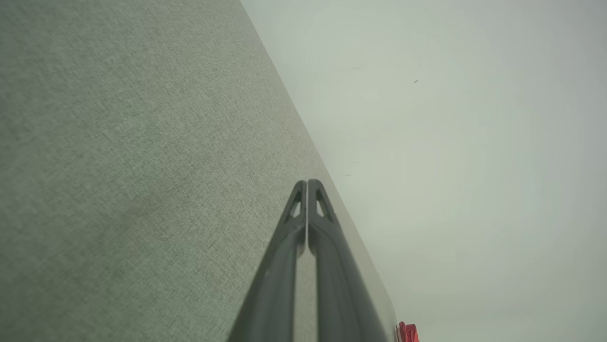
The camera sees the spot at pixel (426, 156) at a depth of 0.602 metres.
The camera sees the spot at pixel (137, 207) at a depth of 0.143 metres.
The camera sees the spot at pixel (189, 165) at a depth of 0.184 metres.
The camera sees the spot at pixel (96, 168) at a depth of 0.129 metres.
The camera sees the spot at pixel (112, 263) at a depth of 0.125 metres.
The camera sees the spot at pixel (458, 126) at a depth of 0.554 metres.
